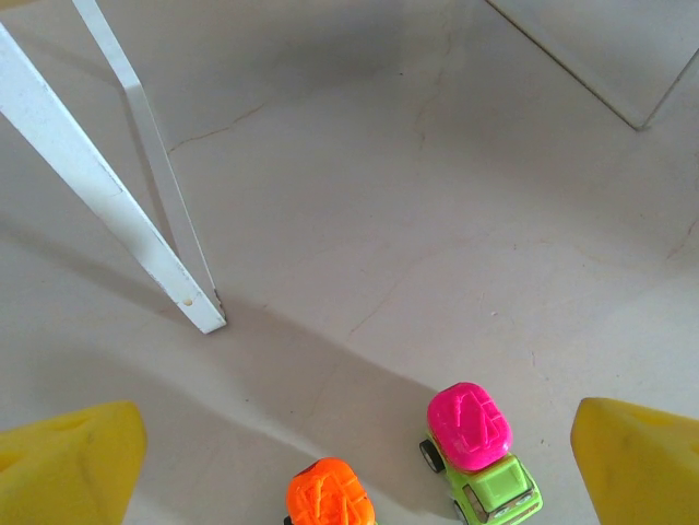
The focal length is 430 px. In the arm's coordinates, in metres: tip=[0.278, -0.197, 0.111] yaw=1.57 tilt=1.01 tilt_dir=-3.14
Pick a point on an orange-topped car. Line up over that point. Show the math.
Orange-topped car: pixel (329, 498)
Where the gripper would land: (359, 472)
Offset right in the image ≈ -0.010 m
Offset up in the image ≈ -0.011 m
Image right, in the arm's axes = (cos(yaw), sin(yaw)) = (cos(1.57), sin(1.57)) = (0.001, 1.000)
Image up, in the arm's axes = (-sin(yaw), cos(yaw)) = (-1.000, 0.001)
Move = offset right · image right + offset up · image up = -0.010 · (0.001, 1.000) + (-0.011) · (-1.000, 0.001) = (0.011, -0.010) m
New position = tip + move = (0.278, -0.197) + (0.011, -0.010) = (0.289, -0.207) m
Length of the move = √(0.011² + (-0.010)²) = 0.015 m
Already lined up (within 0.02 m)? 0.015 < 0.02, so yes
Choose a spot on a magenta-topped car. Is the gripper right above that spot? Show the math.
Magenta-topped car: pixel (470, 428)
Where the gripper would land: (359, 472)
Offset right in the image ≈ 0.039 m
Offset up in the image ≈ 0.010 m
Image right, in the arm's axes = (cos(yaw), sin(yaw)) = (cos(1.57), sin(1.57)) = (0.001, 1.000)
Image up, in the arm's axes = (-sin(yaw), cos(yaw)) = (-1.000, 0.001)
Move = offset right · image right + offset up · image up = 0.039 · (0.001, 1.000) + 0.010 · (-1.000, 0.001) = (-0.010, 0.039) m
New position = tip + move = (0.278, -0.197) + (-0.010, 0.039) = (0.268, -0.158) m
Length of the move = √((-0.010)² + 0.039²) = 0.040 m
Lined up (within 0.02 m)? 0.040 ≥ 0.02, so no
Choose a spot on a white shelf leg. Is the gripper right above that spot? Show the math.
White shelf leg: pixel (165, 252)
Where the gripper would land: (359, 472)
Offset right in the image ≈ -0.067 m
Offset up in the image ≈ 0.062 m
Image right, in the arm's axes = (cos(yaw), sin(yaw)) = (cos(1.57), sin(1.57)) = (0.001, 1.000)
Image up, in the arm's axes = (-sin(yaw), cos(yaw)) = (-1.000, 0.001)
Move = offset right · image right + offset up · image up = -0.067 · (0.001, 1.000) + 0.062 · (-1.000, 0.001) = (-0.062, -0.067) m
New position = tip + move = (0.278, -0.197) + (-0.062, -0.067) = (0.216, -0.264) m
Length of the move = √((-0.062)² + (-0.067)²) = 0.091 m
Lined up (within 0.02 m)? 0.091 ≥ 0.02, so no
